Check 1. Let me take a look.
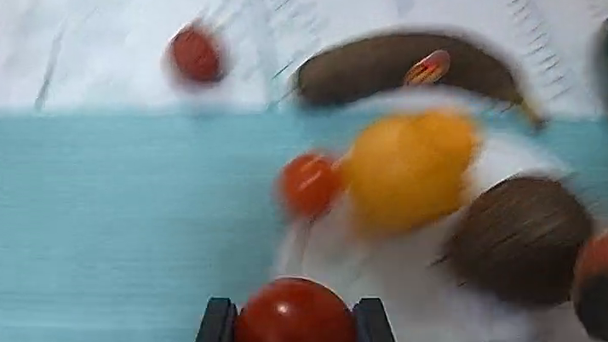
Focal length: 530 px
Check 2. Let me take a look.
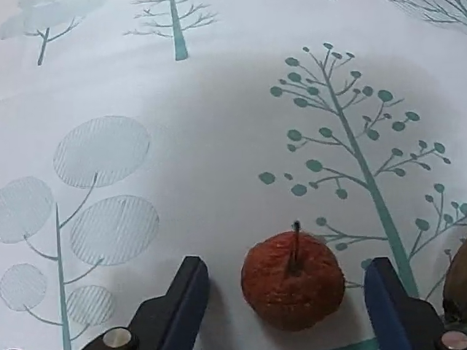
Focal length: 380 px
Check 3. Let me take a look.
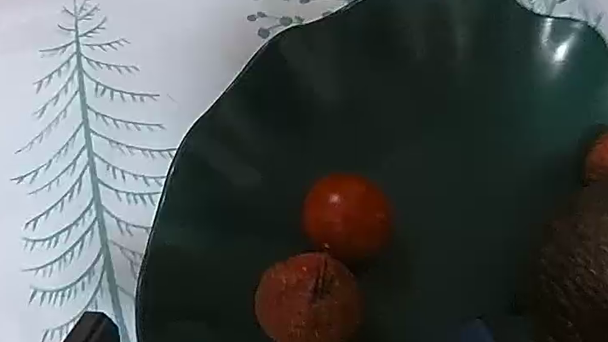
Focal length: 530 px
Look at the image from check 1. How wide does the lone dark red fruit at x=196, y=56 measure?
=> around 1.1 inches
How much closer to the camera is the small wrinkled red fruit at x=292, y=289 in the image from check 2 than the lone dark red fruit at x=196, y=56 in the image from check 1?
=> 6.1 inches
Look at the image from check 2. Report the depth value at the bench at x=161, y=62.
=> around 6.4 inches
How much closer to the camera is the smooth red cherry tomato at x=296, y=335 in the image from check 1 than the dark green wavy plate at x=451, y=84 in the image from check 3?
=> 3.2 inches
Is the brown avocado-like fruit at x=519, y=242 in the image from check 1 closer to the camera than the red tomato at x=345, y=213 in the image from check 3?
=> no
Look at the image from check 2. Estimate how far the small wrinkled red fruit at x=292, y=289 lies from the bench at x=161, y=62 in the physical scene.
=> around 4.6 inches
